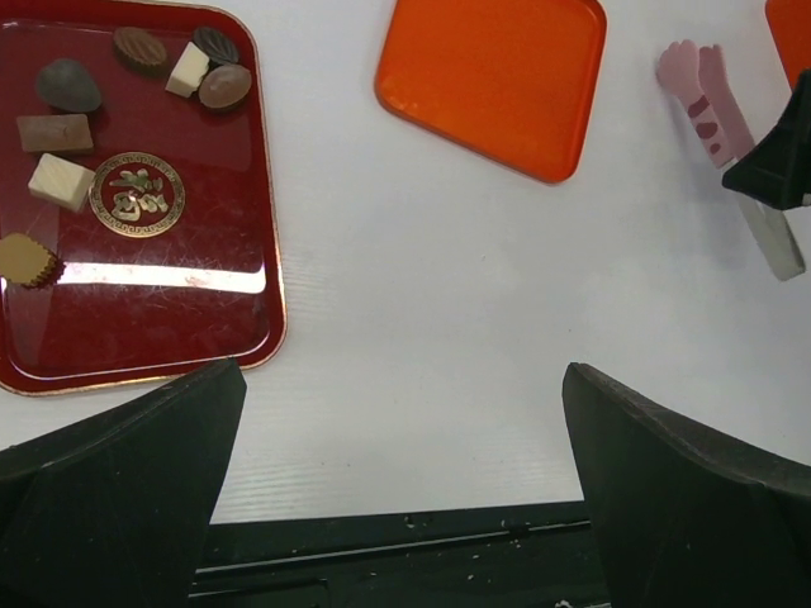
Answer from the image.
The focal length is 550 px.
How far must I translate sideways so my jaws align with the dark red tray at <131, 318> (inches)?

left by 7.0 in

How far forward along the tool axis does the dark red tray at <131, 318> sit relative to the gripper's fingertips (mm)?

128 mm

